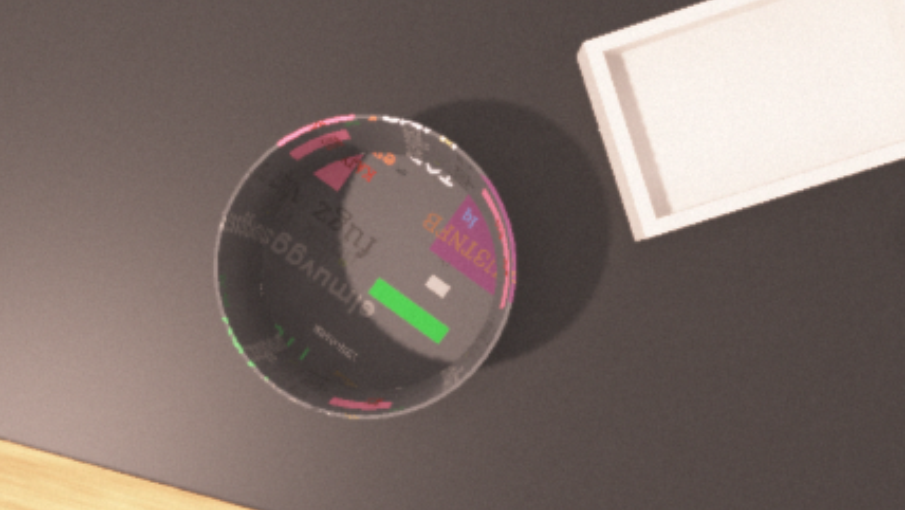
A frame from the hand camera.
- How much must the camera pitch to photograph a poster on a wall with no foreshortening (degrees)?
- 88°
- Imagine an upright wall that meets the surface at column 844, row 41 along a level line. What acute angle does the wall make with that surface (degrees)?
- 90°
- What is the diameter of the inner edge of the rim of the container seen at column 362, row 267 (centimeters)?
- 11.8 centimetres
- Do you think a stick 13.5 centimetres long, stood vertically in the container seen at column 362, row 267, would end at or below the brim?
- no
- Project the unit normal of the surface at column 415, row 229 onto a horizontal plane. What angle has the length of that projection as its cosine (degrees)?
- 90°
